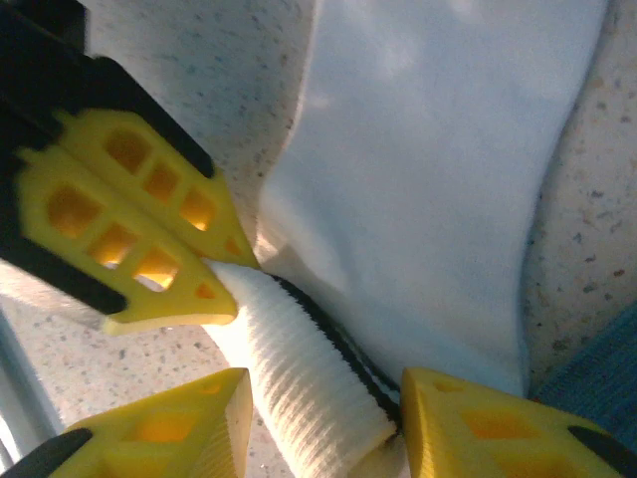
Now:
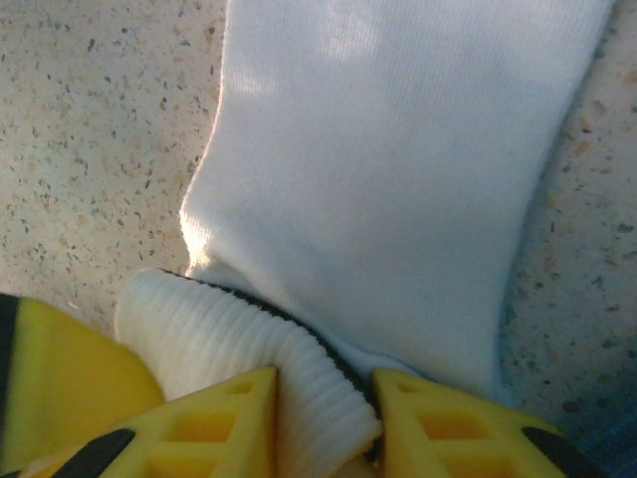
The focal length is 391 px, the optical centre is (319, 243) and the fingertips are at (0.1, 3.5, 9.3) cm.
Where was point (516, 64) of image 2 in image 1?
[528, 82]
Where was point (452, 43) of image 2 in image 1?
[479, 66]
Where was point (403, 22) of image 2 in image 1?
[442, 54]
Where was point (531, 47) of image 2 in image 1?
[540, 69]
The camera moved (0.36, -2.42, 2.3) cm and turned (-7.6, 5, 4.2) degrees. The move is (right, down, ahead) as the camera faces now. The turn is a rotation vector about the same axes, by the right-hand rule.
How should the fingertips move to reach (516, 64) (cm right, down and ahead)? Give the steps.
Match in image 1: (528, 82)
Lens distortion: small
Corrected for the turn = (528, 82) rotated by (7.6, -5, -4.2) degrees = (484, 11)
Disparity in y = 11 - 64 = -53 px
Pixels from centre = 11 - 243 = -232 px
Depth = (focal length · move down - pixels from centre · move ahead) / disparity = (391 · (-2.42) - (-232) · 2.3) / (-53) = (-946.22 - (-533.6)) / (-53) = -412.62 / (-53) = 7.8 cm
Right of the camera = (x - centre x) · depth / focal length = (516 - 319) · 7.8 / 391 = 3.9 cm
Down from the camera = (y - centre y) · depth / focal length = (64 - 243) · 7.8 / 391 = -3.6 cm
From the fingertips = (right, down, depth) - fingertips = (3.9, -3.6, 7.8) - (0.1, 3.5, 9.3) = (3.8, -7.1, -1.5) cm
Would closing now pinch that exact spot? no
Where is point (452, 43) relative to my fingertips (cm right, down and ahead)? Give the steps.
Match in image 1: (479, 66)
Lens distortion: small
Corrected for the turn = (479, 66) rotated by (7.6, -5, -4.2) degrees = (435, -5)
Disparity in y = -5 - 43 = -48 px
Pixels from centre = -5 - 243 = -248 px
Depth = (focal length · move down - pixels from centre · move ahead) / disparity = (391 · (-2.42) - (-248) · 2.3) / (-48) = (-946.22 - (-570.4)) / (-48) = -375.82 / (-48) = 7.8 cm
Right of the camera = (x - centre x) · depth / focal length = (452 - 319) · 7.8 / 391 = 2.7 cm
Down from the camera = (y - centre y) · depth / focal length = (43 - 243) · 7.8 / 391 = -4.0 cm
From the fingertips = (right, down, depth) - fingertips = (2.7, -4.0, 7.8) - (0.1, 3.5, 9.3) = (2.6, -7.5, -1.5) cm
Would closing now pinch that exact spot? no
